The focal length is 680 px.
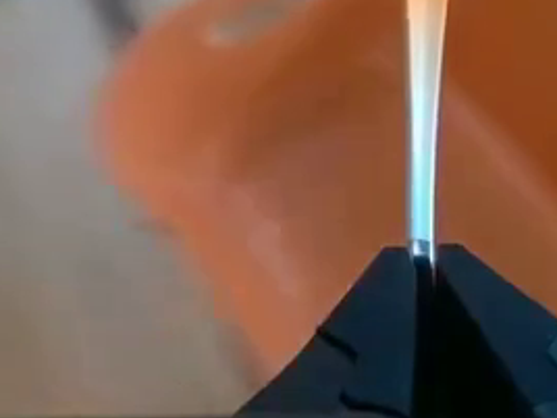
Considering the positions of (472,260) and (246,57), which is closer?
(472,260)

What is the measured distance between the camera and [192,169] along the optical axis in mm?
254

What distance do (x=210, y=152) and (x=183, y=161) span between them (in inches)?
0.40

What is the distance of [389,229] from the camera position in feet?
0.814

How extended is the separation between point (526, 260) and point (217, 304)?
114 millimetres

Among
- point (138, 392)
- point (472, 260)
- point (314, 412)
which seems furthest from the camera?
point (138, 392)

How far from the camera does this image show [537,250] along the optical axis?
0.245 meters

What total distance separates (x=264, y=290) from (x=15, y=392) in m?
0.087

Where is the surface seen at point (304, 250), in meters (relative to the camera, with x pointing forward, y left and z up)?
(0.247, -0.010, -0.015)

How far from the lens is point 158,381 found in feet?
0.778

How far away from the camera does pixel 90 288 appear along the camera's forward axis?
24.5 cm

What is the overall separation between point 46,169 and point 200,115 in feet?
0.192

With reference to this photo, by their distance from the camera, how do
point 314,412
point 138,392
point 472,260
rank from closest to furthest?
point 314,412 < point 472,260 < point 138,392

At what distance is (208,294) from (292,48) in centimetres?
9.4

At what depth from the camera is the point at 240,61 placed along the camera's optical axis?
0.245 m

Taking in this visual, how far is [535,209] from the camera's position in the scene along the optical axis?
0.249 metres

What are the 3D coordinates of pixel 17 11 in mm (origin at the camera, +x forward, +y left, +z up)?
(272, 101, 77)

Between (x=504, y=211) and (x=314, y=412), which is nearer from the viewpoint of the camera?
(x=314, y=412)

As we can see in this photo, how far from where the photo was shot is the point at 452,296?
0.085 meters

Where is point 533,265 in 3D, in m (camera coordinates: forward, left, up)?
(0.244, -0.095, -0.021)

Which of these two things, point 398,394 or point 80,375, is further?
point 80,375

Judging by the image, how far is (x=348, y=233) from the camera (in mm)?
248

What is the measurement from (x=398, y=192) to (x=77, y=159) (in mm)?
119
